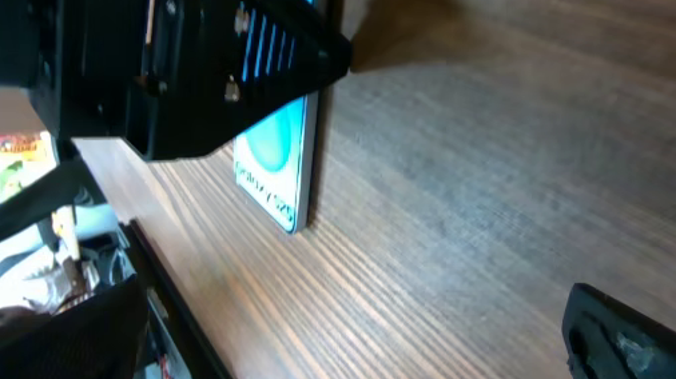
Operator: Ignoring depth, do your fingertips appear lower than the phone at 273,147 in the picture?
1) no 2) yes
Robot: 2
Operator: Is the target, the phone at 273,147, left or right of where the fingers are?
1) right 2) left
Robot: 2
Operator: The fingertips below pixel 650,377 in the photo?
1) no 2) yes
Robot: 1
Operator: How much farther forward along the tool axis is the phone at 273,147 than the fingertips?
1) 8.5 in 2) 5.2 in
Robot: 2
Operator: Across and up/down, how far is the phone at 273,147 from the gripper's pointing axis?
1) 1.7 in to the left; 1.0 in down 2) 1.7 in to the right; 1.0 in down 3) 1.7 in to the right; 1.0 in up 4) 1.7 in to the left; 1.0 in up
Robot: 1
